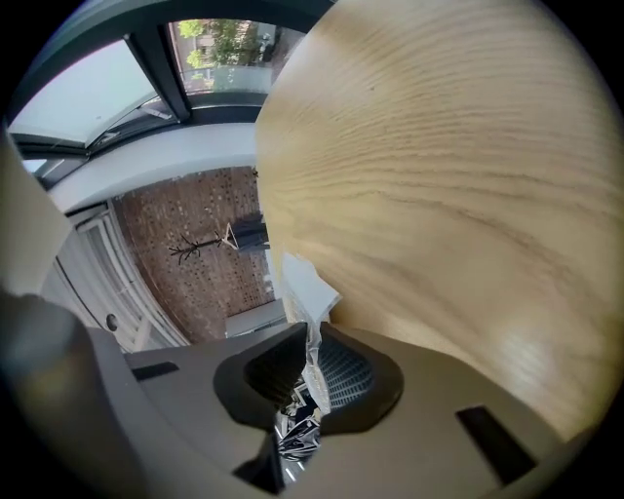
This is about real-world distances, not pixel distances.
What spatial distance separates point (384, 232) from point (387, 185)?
26 millimetres

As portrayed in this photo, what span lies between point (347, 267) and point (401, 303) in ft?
0.16

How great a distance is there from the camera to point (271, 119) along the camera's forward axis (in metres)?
0.17

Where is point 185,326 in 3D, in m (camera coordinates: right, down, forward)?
(-2.585, 1.501, 2.222)

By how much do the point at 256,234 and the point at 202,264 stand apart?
108.6 centimetres

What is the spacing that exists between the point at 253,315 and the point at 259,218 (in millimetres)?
1905

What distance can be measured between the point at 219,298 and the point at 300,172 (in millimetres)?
3079

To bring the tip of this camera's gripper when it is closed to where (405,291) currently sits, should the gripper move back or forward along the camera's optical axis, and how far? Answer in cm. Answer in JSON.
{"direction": "back", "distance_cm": 3.0}

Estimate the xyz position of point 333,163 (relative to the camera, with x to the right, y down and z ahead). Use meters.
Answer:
(0.015, -0.065, 0.098)

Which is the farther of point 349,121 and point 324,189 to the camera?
point 324,189

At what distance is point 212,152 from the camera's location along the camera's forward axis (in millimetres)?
804

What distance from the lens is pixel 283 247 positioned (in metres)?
0.27

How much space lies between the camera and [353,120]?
0.234ft

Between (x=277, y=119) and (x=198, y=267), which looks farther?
(x=198, y=267)

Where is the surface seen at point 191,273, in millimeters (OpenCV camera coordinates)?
(-2037, 361, 2028)

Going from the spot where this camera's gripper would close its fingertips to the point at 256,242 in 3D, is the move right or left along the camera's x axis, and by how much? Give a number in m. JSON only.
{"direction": "left", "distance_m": 0.853}

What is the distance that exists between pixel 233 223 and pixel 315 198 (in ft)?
7.72

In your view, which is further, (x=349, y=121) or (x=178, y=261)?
(x=178, y=261)

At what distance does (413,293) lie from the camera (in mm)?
72

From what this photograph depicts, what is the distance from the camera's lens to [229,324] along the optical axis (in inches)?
98.14

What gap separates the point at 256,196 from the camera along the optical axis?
7.029 feet

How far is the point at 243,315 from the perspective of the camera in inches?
107.23

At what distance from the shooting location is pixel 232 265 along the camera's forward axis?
7.794 feet

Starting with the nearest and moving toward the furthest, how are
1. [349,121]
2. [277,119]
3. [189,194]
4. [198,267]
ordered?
[349,121], [277,119], [189,194], [198,267]

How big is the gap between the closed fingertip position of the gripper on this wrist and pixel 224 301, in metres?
3.13

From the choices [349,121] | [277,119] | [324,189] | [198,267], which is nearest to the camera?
[349,121]

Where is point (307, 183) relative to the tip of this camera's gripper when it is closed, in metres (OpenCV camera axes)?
(0.001, -0.120, 0.030)
